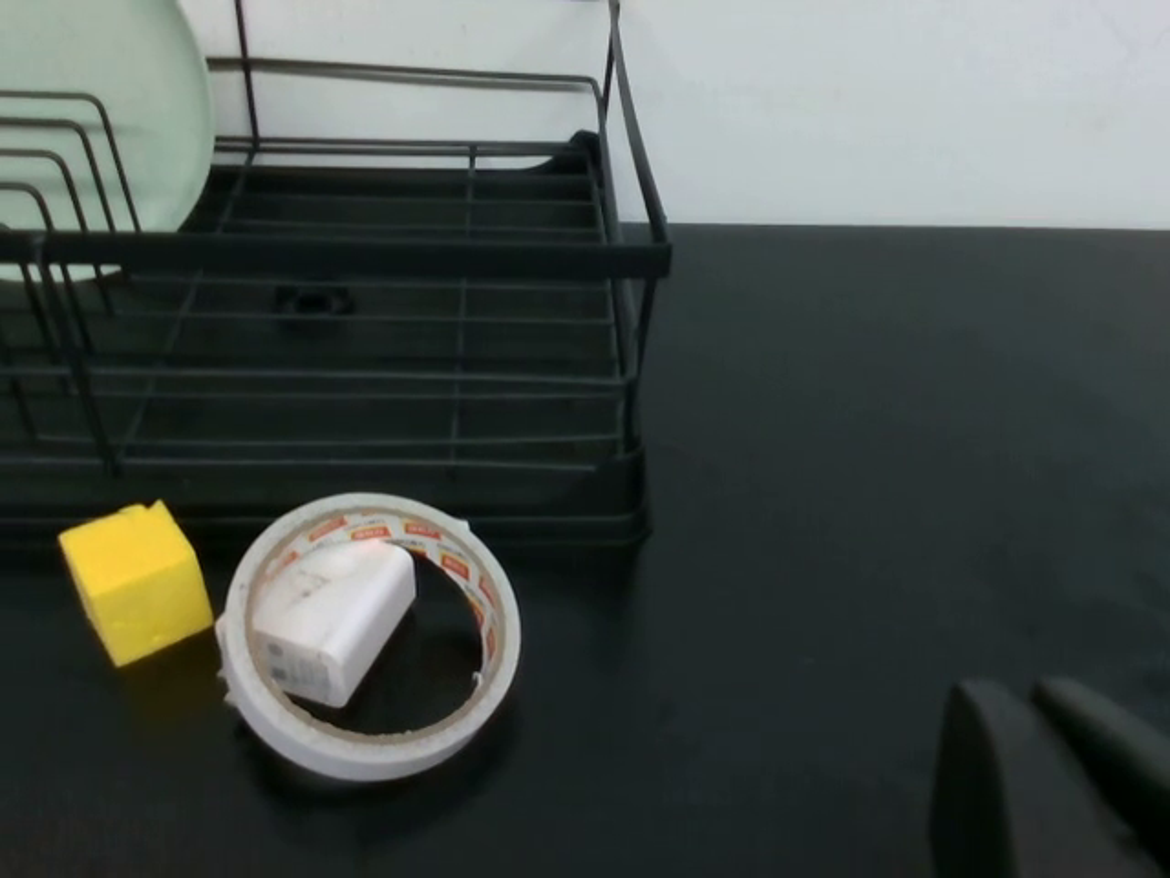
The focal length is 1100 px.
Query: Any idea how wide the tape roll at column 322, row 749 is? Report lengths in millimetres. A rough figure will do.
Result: 100
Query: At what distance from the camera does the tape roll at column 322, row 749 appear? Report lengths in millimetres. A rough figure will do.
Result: 348
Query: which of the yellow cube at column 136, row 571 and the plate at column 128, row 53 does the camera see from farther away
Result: plate
